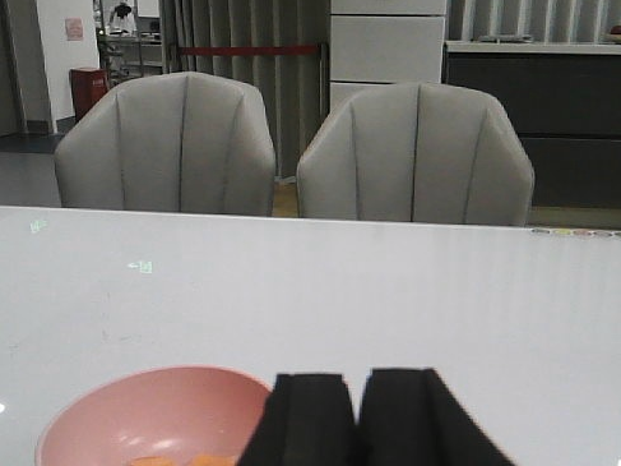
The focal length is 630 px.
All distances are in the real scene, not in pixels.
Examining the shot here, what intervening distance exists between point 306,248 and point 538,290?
294 millimetres

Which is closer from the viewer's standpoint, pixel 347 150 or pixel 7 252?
pixel 7 252

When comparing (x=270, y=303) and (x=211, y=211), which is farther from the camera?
(x=211, y=211)

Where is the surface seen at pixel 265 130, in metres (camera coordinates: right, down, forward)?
(-0.095, -0.217, 1.351)

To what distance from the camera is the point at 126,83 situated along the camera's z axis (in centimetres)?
144.8

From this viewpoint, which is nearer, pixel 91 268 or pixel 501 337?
pixel 501 337

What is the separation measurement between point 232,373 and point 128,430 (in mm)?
73

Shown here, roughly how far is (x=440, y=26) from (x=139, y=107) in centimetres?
201.0

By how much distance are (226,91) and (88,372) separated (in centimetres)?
98.9

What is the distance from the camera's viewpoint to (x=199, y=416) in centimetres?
41.6

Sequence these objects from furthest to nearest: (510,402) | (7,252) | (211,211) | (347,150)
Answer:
1. (211,211)
2. (347,150)
3. (7,252)
4. (510,402)

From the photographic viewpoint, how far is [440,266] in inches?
29.67

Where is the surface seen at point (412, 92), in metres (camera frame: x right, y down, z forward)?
(0.221, -0.303, 1.355)

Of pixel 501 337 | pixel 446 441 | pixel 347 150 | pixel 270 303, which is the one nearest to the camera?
pixel 446 441

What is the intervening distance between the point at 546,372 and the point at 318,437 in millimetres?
484

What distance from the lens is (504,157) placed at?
48.07 inches

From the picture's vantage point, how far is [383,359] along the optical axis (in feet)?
1.783

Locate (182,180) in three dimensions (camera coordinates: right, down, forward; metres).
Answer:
(-0.291, -0.119, 1.457)

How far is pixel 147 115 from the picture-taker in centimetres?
143.6

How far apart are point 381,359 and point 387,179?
834 millimetres

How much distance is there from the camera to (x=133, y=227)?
0.902m

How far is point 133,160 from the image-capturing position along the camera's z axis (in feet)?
4.710

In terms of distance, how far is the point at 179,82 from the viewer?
1.453 metres
